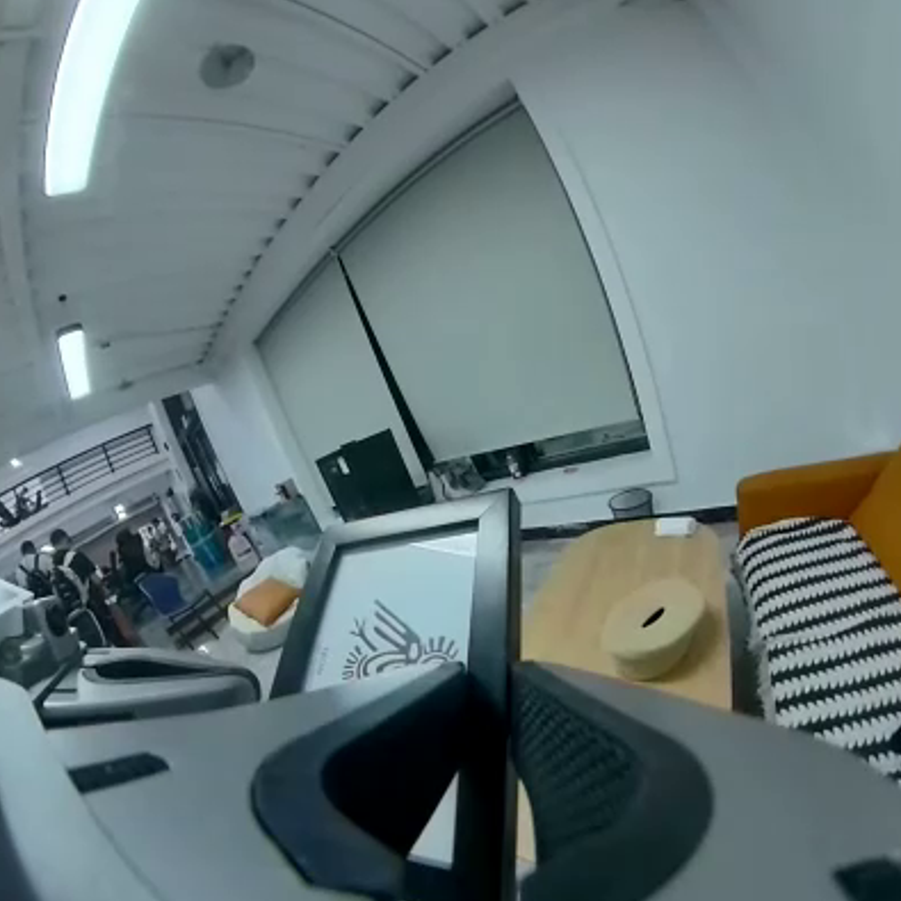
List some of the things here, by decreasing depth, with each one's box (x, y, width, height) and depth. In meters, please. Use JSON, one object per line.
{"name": "white window blind", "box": [258, 265, 166, 219], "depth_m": 2.904}
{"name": "orange cushion", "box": [235, 577, 66, 50], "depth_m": 2.222}
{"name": "white window blind", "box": [342, 112, 297, 346], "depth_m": 1.909}
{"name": "black trash can", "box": [609, 488, 43, 32], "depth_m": 1.719}
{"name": "round beige tissue box", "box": [600, 577, 105, 103], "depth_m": 0.576}

